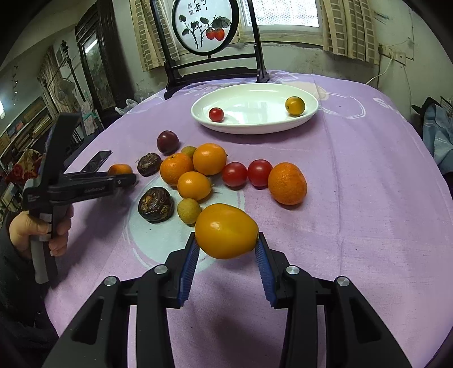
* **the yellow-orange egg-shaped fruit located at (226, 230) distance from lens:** 4.0 inches.
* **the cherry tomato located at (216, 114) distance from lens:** 11.7 inches.
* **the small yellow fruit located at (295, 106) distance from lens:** 10.6 inches.
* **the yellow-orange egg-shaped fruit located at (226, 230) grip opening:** 1.6 inches.
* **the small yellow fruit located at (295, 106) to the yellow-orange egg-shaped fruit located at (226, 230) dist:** 10.8 inches.
